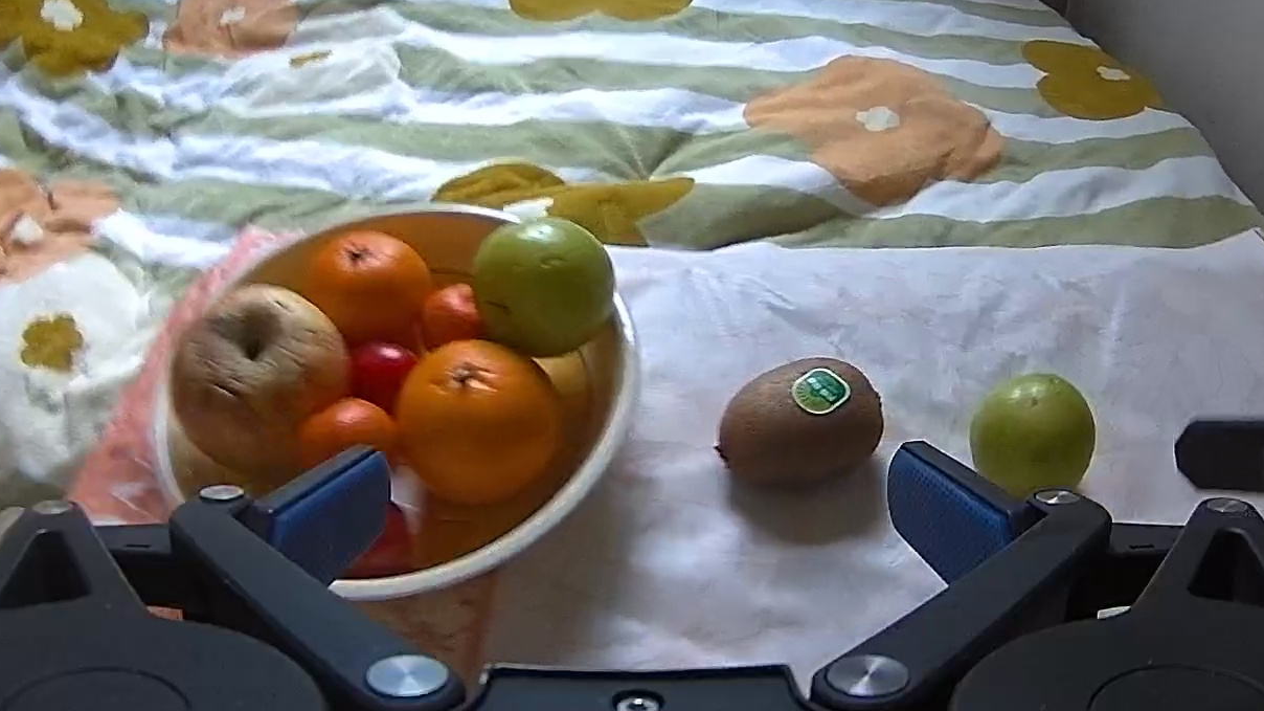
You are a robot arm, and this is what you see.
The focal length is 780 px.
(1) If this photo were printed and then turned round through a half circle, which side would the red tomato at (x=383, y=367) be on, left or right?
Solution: Right.
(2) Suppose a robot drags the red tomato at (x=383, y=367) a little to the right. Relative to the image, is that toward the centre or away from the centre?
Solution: Toward the centre.
